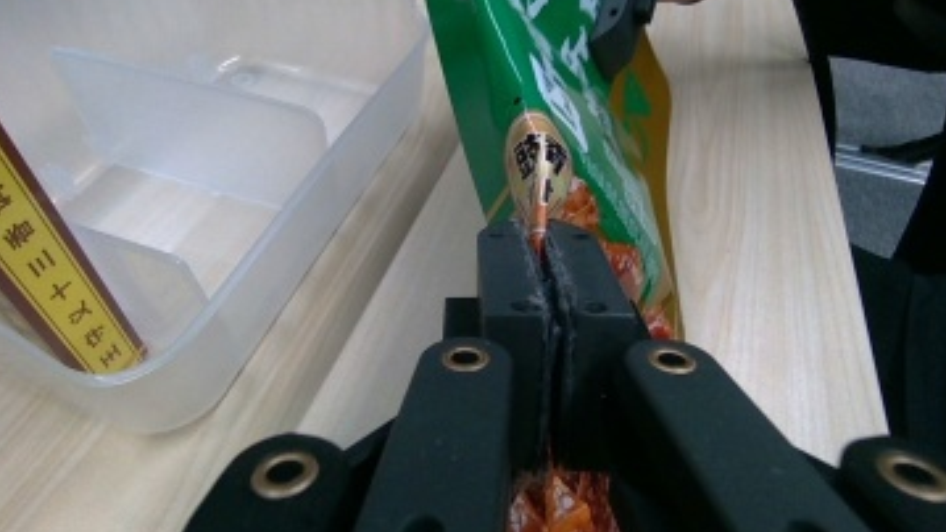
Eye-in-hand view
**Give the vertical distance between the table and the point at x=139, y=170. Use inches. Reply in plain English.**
It's 0.0 inches up.

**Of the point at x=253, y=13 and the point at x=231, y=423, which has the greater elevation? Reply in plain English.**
It's the point at x=253, y=13.

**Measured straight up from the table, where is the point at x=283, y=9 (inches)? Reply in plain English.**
Its height is 1.5 inches.

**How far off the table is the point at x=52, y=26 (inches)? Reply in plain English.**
It's 2.5 inches up.

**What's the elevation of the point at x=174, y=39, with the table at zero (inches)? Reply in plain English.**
Its height is 1.0 inches.

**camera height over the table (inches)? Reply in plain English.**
It's 7.6 inches up.

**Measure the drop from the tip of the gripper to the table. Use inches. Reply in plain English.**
The drop is 4.1 inches.

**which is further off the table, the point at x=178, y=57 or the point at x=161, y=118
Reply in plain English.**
The point at x=161, y=118 is higher.

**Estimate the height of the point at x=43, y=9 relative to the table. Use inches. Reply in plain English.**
It's 2.7 inches up.

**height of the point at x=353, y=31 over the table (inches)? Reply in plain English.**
It's 1.3 inches up.

